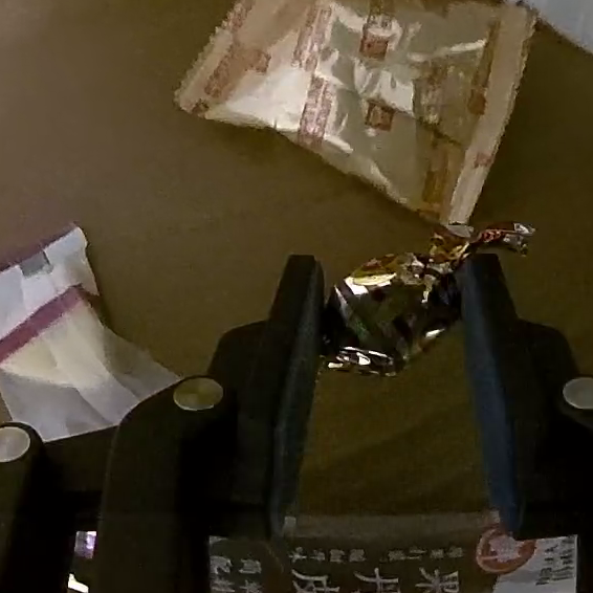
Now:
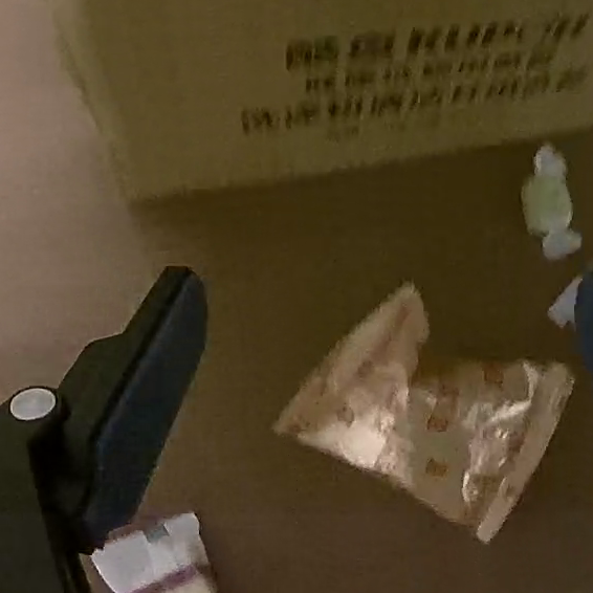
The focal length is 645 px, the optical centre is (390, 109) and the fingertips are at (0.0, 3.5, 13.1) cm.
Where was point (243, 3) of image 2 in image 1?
out of view
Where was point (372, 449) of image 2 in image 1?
[295, 97]
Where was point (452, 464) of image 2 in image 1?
[398, 110]
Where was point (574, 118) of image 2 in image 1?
out of view
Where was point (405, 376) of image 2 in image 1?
out of view
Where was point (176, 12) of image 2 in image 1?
out of view
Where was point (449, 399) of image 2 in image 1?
[384, 19]
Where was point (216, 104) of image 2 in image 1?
out of view
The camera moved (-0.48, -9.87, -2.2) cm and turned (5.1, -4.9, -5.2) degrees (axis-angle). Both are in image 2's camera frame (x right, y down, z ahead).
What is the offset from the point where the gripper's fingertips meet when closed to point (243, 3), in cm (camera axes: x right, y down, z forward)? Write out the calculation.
In image 1: out of view, so can't triangulate
Depth: about 16.6 cm
Right of the camera = (x - centre x) * depth / focal length = (243 - 390) * 16.6 / 645 = -3.8 cm
Down from the camera = (y - centre y) * depth / focal length = (3 - 109) * 16.6 / 645 = -2.7 cm
Offset = (right, down, depth) - fingertips = (-3.8, -2.7, 16.6) - (0.0, 3.5, 13.1) = (-3.8, -6.2, 3.5) cm
Between the fingers? no
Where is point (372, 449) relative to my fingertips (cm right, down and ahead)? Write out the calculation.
In image 1: (295, 97)
Lens distortion: too large to triangulate
Depth: about 18.7 cm
Right of the camera: about -0.6 cm
Down from the camera: about 10.9 cm
Offset = (right, down, depth) - fingertips = (-0.6, 10.9, 18.7) - (0.0, 3.5, 13.1) = (-0.6, 7.4, 5.6) cm
Between the fingers? no
